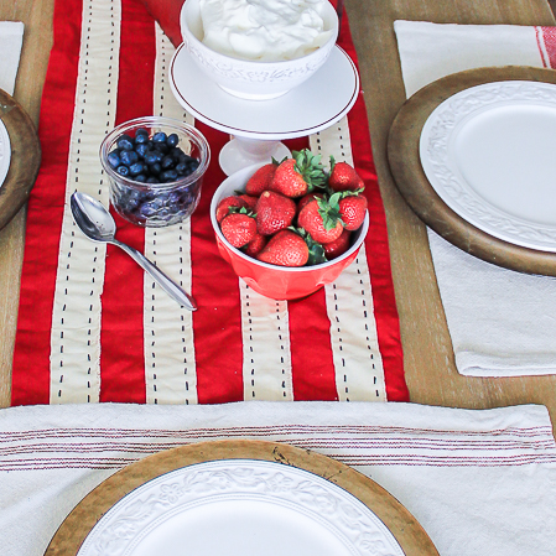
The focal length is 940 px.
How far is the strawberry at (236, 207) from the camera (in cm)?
78.8
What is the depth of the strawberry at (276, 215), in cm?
76.7
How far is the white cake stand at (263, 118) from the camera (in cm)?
85.0
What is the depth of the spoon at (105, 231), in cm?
85.4
